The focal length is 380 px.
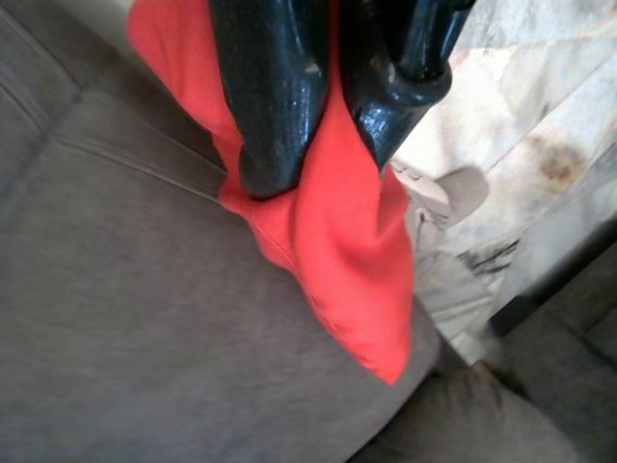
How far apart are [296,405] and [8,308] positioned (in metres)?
0.26

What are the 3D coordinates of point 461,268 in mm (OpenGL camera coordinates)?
(411, -109, -1058)

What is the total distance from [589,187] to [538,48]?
0.49 m

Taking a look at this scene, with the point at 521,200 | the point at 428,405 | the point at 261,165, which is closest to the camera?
the point at 261,165

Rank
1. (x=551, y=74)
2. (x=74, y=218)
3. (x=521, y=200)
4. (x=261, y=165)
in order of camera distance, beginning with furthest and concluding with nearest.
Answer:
(x=521, y=200) → (x=551, y=74) → (x=74, y=218) → (x=261, y=165)

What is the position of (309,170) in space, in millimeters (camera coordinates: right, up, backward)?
(0, 10, -65)

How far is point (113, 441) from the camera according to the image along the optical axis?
31.7cm

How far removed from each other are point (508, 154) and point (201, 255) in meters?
0.85

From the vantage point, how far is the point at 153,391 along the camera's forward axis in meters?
0.31

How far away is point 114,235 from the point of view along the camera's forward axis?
10.62 inches

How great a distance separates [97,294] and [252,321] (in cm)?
12.2

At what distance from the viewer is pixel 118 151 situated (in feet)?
0.90

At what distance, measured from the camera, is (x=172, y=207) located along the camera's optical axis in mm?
290

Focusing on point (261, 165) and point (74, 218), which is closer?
point (261, 165)

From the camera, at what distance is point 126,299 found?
0.917 ft

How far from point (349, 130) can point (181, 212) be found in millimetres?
257

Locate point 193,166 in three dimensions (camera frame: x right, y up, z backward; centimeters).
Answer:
(-9.8, 5.1, -31.4)

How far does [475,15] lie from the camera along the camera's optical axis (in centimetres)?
71.0

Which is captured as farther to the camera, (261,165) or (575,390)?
(575,390)

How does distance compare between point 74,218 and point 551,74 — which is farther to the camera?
point 551,74

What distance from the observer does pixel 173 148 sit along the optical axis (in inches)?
12.05

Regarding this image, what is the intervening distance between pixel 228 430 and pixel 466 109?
752 mm

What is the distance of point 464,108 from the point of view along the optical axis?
80.8 cm
